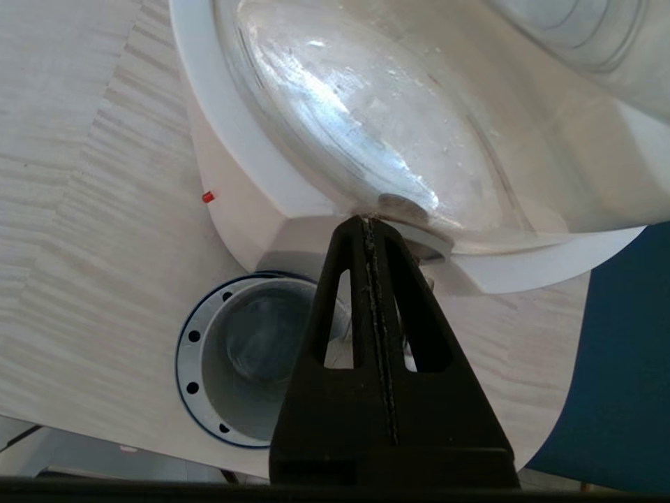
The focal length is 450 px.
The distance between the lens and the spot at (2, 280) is 33 centimeters.
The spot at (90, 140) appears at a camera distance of 35 centimeters.
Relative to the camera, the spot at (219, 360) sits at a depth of 31 centimeters.
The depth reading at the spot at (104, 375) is 33 centimeters.
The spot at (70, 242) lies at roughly 34 centimeters from the camera.
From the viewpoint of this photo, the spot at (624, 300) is 81 centimeters away.
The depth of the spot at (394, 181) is 13 centimeters.
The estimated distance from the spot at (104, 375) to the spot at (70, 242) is 10 centimeters.
